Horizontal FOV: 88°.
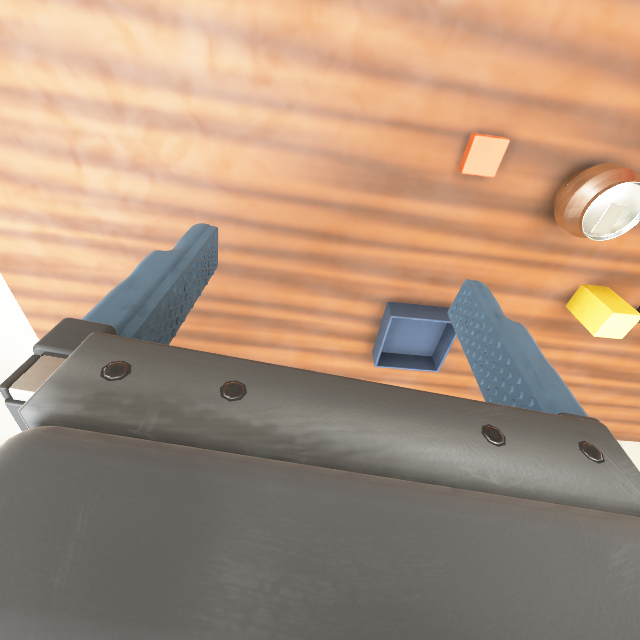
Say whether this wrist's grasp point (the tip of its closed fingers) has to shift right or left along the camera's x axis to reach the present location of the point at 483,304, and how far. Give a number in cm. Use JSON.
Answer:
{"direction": "right", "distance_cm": 5.7}

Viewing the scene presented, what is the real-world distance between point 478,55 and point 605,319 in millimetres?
256

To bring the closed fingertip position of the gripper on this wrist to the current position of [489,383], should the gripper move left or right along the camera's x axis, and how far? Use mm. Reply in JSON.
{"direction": "right", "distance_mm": 51}

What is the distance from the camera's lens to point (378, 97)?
0.788ft

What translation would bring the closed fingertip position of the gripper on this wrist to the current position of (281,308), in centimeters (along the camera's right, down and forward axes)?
(-5.2, 0.9, 21.3)

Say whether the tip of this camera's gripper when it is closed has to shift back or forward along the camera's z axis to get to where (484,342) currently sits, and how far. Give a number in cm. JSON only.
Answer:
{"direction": "back", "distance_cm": 2.6}

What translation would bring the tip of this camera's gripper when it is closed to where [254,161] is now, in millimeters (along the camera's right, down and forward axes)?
(-63, -107, 117)

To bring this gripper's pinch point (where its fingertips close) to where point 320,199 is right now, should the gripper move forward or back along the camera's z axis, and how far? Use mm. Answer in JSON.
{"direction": "forward", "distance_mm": 137}

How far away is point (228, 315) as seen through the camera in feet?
1.21

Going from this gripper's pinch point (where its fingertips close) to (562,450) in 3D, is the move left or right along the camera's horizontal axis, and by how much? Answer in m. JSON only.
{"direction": "right", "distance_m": 0.038}

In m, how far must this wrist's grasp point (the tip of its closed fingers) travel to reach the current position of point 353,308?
0.21

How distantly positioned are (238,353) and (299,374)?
0.36m

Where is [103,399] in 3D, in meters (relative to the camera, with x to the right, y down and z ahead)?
(-0.035, 0.013, 0.054)

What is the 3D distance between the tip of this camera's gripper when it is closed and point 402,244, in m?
0.18

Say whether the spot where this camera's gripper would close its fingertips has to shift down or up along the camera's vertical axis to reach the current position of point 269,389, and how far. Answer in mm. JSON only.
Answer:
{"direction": "down", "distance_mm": 35}

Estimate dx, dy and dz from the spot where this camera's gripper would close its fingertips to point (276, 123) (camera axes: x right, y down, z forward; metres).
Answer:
(-0.043, -0.128, 0.100)

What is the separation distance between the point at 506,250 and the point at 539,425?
11.69 inches

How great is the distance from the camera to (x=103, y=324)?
7.9 cm

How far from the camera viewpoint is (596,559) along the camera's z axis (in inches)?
1.91

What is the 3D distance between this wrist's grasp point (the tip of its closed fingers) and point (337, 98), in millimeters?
166
